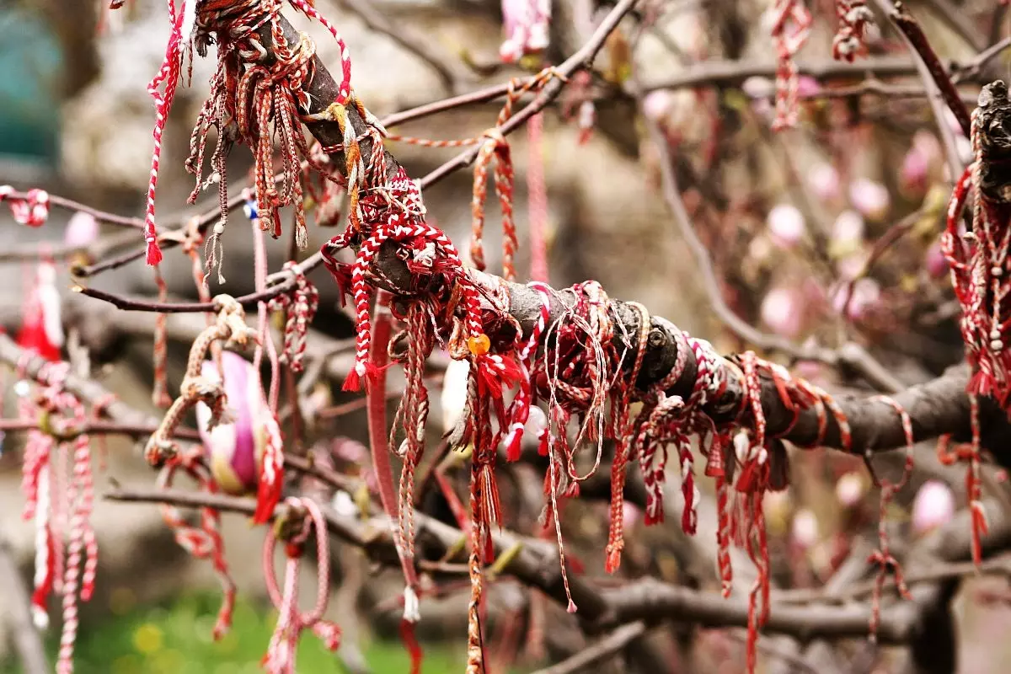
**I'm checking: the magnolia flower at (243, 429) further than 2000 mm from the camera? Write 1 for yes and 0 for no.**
0

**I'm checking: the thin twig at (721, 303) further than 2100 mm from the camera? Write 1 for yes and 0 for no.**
0

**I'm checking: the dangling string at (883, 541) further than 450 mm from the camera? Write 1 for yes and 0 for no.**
1

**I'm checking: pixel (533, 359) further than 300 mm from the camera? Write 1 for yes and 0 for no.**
1

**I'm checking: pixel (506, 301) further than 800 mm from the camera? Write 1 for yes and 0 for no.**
0

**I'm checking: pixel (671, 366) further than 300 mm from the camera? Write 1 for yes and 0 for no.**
1

